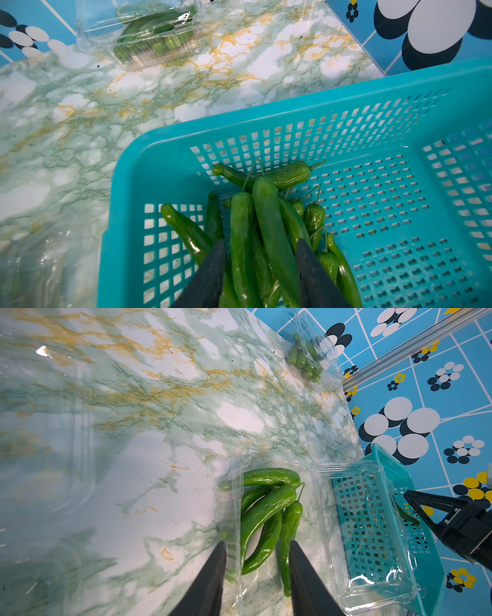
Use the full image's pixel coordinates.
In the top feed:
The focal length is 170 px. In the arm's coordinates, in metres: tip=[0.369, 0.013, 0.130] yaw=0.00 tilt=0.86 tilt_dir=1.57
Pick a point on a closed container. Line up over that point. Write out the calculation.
Closed container: at (149, 34)
Spot straight below the gripper: (255, 243)
Error right in the picture ≈ -0.164 m
Error up in the picture ≈ 0.259 m
Picture right, in the arm's axes = (cos(yaw), sin(yaw)) = (cos(0.00), sin(0.00)) = (1.000, 0.000)
Picture up, in the arm's axes = (-sin(yaw), cos(yaw)) = (0.000, 1.000)
Move = error right × picture right + error up × picture up = -0.164 × (1.000, 0.000) + 0.259 × (0.000, 1.000) = (-0.164, 0.259) m
New position = tip + move = (0.369, 0.013) + (-0.164, 0.259) = (0.205, 0.272) m
Distance to move = √((-0.164)² + 0.259²) = 0.307 m
Lined up before the move (within 0.02 m)? 0.307 ≥ 0.02, so no
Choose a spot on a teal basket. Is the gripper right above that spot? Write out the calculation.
Teal basket: at (399, 106)
Spot straight below the gripper: (255, 243)
Error right in the picture ≈ 0.134 m
Error up in the picture ≈ 0.109 m
Picture right, in the arm's axes = (cos(yaw), sin(yaw)) = (cos(0.00), sin(0.00)) = (1.000, 0.000)
Picture up, in the arm's axes = (-sin(yaw), cos(yaw)) = (0.000, 1.000)
Move = error right × picture right + error up × picture up = 0.134 × (1.000, 0.000) + 0.109 × (0.000, 1.000) = (0.134, 0.109) m
New position = tip + move = (0.369, 0.013) + (0.134, 0.109) = (0.503, 0.122) m
Distance to move = √(0.134² + 0.109²) = 0.173 m
Lined up (within 0.02 m)? 0.173 ≥ 0.02, so no
